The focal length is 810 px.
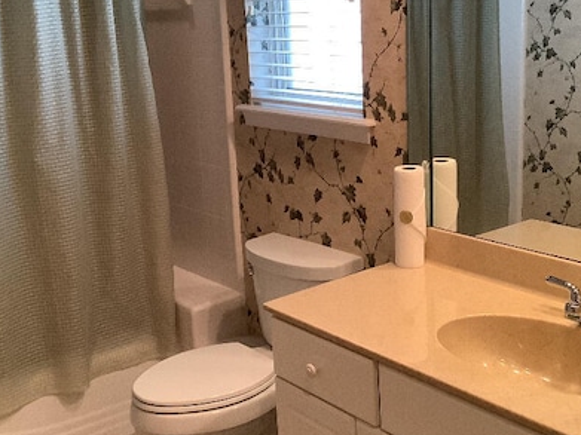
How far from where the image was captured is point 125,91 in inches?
105

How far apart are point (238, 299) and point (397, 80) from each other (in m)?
1.10

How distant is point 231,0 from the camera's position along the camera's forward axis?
2674 mm

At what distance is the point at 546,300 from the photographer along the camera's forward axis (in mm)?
1814

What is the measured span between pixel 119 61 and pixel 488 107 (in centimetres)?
124

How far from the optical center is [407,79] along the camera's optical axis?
7.11ft

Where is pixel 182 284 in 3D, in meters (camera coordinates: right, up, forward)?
(-0.41, -0.25, 3.08)

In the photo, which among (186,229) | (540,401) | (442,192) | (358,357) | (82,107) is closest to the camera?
(540,401)

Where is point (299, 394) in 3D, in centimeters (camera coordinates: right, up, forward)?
(2, -39, 182)

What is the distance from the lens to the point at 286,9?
8.38ft

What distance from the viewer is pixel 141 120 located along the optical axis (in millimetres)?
2719

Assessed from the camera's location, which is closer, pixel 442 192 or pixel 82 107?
pixel 442 192

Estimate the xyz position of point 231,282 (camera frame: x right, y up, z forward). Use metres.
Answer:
(-0.22, -0.24, 3.00)

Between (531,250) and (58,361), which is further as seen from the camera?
(58,361)

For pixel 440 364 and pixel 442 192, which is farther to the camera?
pixel 442 192

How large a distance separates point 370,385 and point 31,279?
1381 mm

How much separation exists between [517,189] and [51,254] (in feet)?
4.84

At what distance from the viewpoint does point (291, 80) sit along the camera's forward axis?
258cm

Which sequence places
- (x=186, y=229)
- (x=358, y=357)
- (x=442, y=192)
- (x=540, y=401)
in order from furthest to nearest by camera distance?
(x=186, y=229) > (x=442, y=192) > (x=358, y=357) > (x=540, y=401)

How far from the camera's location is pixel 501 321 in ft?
5.75

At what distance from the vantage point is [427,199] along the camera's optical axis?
2137 mm

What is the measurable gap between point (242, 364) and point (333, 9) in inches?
42.5

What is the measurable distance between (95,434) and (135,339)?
14.0 inches
